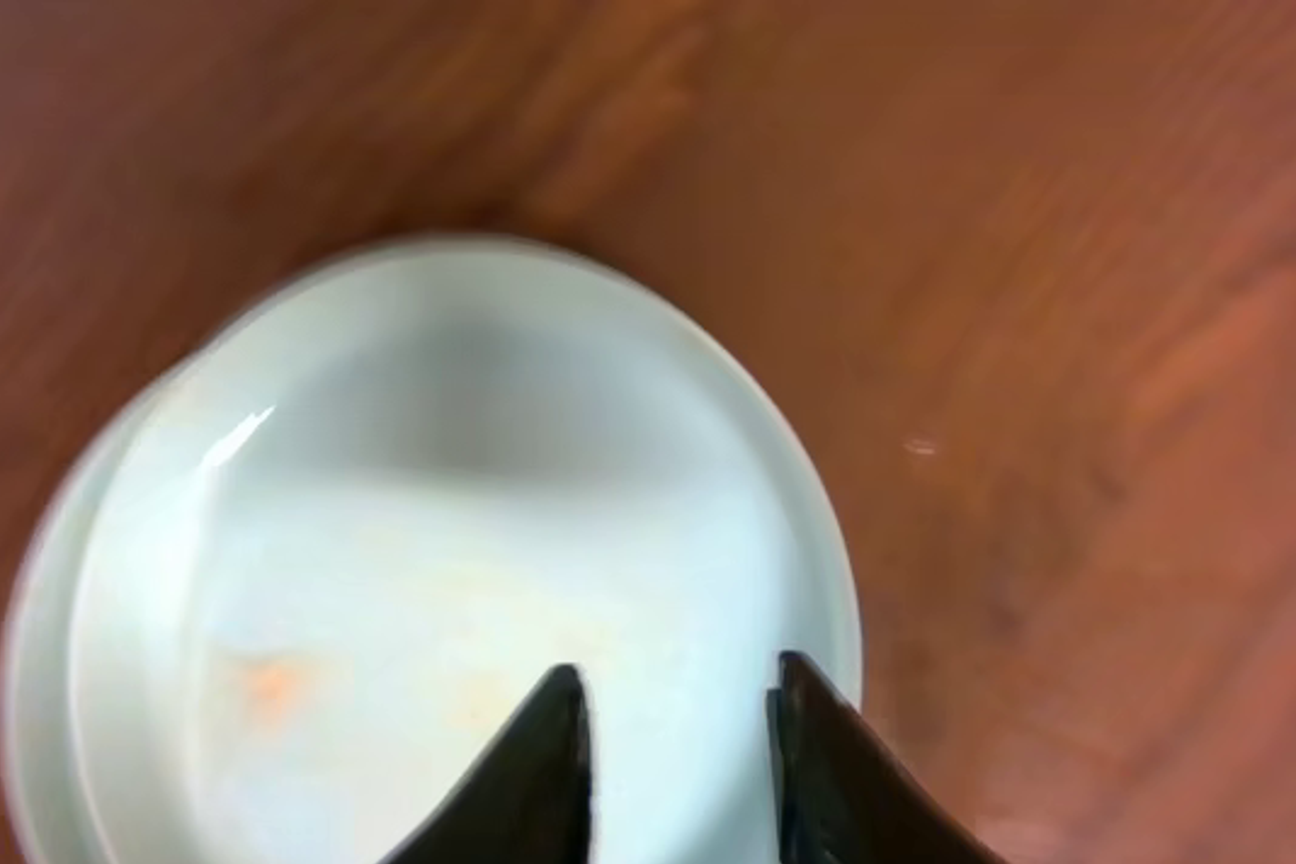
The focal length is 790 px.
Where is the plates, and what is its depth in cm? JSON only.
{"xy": [447, 486], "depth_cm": 22.3}
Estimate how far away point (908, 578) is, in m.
0.227
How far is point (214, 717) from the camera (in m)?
0.210
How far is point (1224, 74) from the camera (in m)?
0.258
